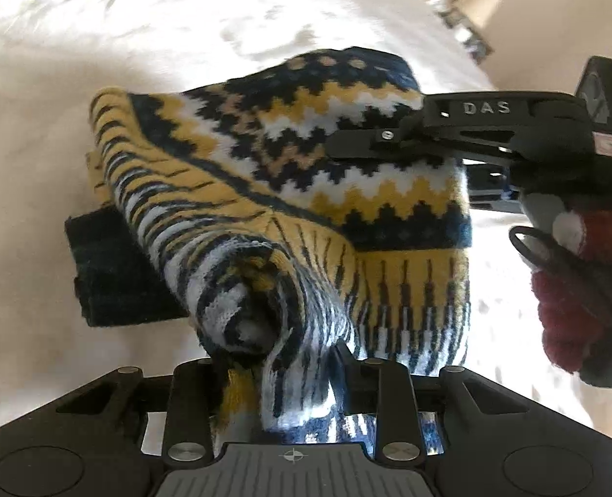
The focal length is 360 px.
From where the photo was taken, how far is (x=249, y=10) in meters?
0.459

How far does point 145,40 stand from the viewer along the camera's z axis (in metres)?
0.298

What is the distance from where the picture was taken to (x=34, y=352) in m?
0.148

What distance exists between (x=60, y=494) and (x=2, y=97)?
28.6 cm

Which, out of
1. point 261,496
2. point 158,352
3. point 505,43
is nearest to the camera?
point 261,496

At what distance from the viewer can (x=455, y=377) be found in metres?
0.088

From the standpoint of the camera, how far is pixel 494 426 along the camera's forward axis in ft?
0.207

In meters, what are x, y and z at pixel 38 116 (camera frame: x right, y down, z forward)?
(-0.195, -0.100, 0.200)

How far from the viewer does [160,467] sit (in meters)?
0.055

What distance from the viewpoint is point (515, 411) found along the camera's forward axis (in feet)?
0.234

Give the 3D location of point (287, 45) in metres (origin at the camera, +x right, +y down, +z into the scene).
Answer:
(-0.024, -0.289, 0.457)

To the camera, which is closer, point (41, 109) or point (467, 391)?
point (467, 391)

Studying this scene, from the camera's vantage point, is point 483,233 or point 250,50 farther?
point 483,233

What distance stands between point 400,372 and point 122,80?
0.987 feet

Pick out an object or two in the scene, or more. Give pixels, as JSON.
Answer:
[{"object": "knit garment", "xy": [297, 171]}]

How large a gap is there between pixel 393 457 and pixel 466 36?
1.984 m

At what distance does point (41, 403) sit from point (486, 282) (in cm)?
51.7

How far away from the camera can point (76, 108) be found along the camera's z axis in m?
0.220
